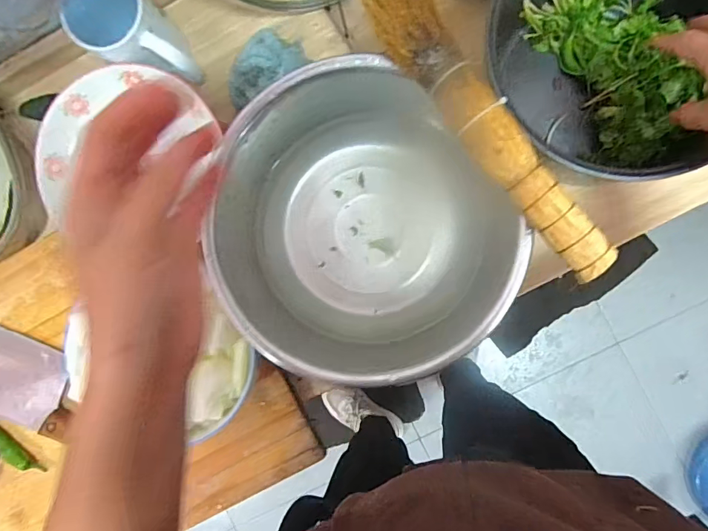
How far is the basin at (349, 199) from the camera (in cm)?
43.0
